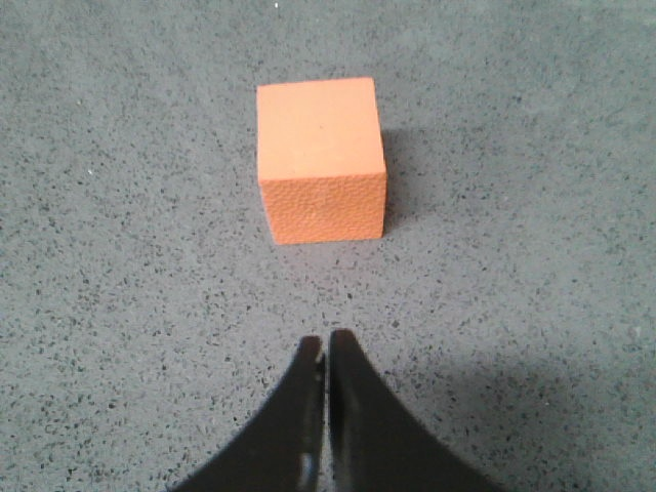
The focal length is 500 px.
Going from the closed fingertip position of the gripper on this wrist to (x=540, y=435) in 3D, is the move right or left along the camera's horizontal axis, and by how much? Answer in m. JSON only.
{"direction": "right", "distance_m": 0.091}

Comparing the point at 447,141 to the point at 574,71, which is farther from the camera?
the point at 574,71

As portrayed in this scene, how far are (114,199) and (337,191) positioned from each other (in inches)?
5.69

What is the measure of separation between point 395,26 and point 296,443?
35.6 cm

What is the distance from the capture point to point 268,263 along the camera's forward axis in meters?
0.27

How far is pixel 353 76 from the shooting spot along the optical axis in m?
0.35

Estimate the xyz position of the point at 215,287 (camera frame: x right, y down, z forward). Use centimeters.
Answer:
(-5.7, 2.8, 26.6)

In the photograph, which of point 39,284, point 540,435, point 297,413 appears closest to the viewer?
point 297,413

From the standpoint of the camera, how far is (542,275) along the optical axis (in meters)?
0.26

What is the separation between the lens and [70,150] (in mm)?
322

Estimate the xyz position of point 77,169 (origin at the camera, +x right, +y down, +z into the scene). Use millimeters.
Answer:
(-152, -40, 313)

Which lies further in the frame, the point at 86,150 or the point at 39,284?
the point at 86,150

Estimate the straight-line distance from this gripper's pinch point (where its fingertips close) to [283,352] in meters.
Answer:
0.13

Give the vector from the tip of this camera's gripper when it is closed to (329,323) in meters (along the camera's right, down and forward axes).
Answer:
(0.000, 0.013, 0.135)

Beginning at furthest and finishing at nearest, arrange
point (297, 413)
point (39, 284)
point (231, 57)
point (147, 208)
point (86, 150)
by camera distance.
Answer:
1. point (231, 57)
2. point (86, 150)
3. point (147, 208)
4. point (39, 284)
5. point (297, 413)

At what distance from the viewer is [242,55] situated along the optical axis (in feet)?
1.19

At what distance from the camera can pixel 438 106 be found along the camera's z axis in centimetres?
32.7

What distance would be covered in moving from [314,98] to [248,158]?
7.6cm

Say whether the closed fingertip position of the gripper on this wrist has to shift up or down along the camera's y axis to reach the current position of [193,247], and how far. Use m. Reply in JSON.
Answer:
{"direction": "up", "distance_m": 0.025}

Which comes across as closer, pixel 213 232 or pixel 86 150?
pixel 213 232

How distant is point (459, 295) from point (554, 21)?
0.770ft

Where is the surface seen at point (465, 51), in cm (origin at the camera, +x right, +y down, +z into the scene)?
(9.8, -12.7, 35.3)

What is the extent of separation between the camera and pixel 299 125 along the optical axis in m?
0.24

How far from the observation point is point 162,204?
0.30 m

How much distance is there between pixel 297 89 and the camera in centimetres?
25.6

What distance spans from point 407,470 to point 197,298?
0.697 feet
